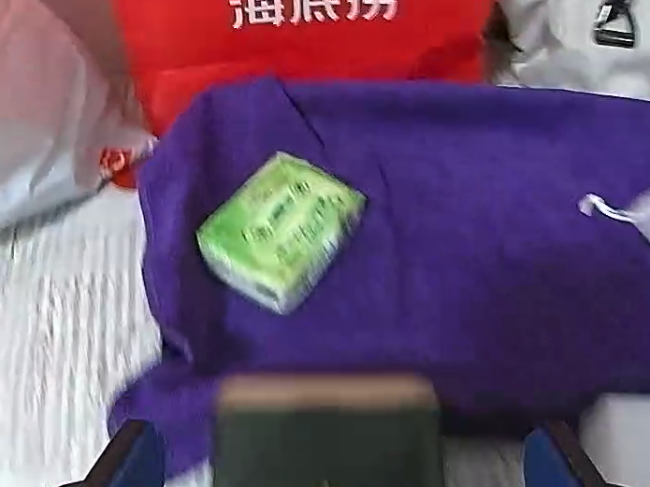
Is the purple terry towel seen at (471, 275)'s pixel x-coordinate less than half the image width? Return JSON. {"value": "no"}
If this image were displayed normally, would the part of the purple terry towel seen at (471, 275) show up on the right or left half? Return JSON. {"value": "right"}
